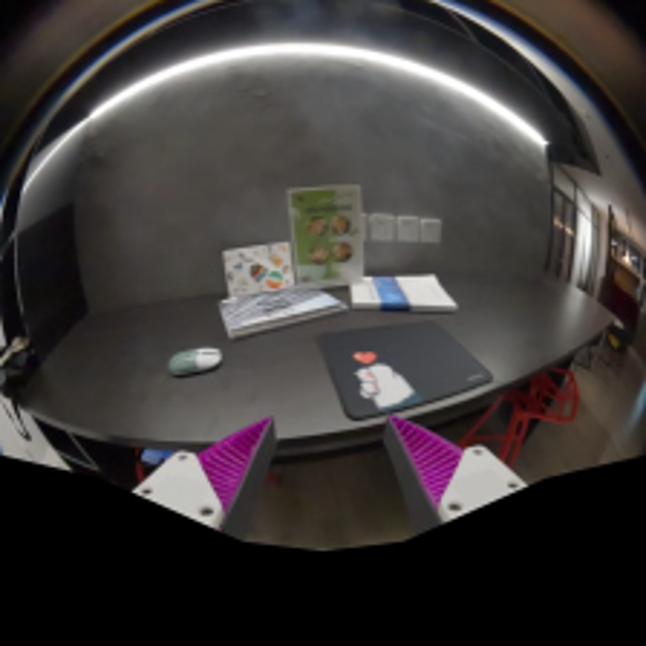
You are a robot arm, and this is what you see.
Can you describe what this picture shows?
A two-fingered gripper with purple ridged pads faces a dark desk holding a computer mouse, a mouse pad, some papers or booklets and a green upright sign, with a red chair off to the right.
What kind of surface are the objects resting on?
They are resting on a dark desk set against a grey wall.
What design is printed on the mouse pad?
It has a white cartoon character with a red heart above it.
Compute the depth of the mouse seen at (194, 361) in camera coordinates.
41.4 cm
